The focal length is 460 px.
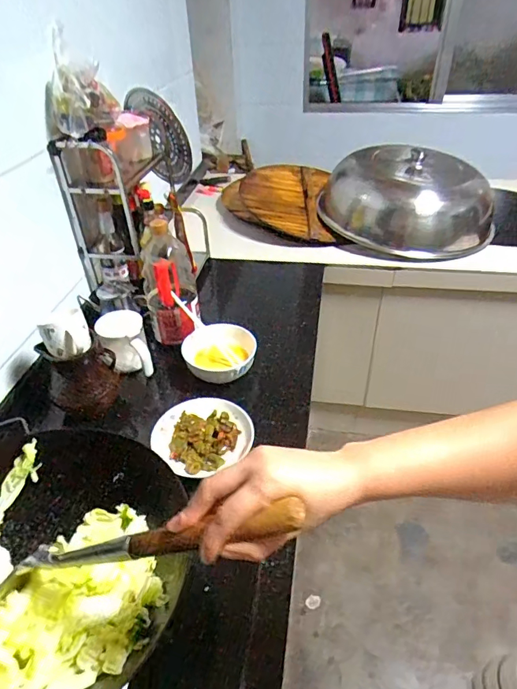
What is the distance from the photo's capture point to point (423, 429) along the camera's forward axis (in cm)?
41.1

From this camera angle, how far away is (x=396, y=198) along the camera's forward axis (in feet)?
4.239

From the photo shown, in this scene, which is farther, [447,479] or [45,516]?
[45,516]

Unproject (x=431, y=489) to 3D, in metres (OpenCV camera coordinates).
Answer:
(0.146, 0.122, 0.384)

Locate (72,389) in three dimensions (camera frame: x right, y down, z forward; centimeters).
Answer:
(-35.4, 8.5, 86.9)

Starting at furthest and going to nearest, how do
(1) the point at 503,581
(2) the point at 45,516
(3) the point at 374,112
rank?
(3) the point at 374,112 → (1) the point at 503,581 → (2) the point at 45,516

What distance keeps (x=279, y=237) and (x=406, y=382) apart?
2.357 feet

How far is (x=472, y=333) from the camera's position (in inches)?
58.10

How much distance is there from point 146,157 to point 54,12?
1.085ft

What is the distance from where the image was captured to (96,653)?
47.0 cm

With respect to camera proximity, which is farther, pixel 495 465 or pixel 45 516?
pixel 45 516

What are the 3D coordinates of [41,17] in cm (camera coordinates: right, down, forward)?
(-42.5, -64.1, 89.7)

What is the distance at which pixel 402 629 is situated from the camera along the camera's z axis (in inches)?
51.30

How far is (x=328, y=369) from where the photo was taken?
167.1cm

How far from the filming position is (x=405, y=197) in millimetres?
1287

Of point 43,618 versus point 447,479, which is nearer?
point 447,479

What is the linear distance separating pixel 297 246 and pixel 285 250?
3.8 cm

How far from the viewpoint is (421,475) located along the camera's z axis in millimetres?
389

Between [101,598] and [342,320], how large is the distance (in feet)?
3.808

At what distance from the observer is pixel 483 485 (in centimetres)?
38.2

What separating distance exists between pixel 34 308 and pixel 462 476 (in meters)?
1.063

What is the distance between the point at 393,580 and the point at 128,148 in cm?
143.5

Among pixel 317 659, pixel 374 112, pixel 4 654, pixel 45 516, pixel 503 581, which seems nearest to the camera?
pixel 4 654
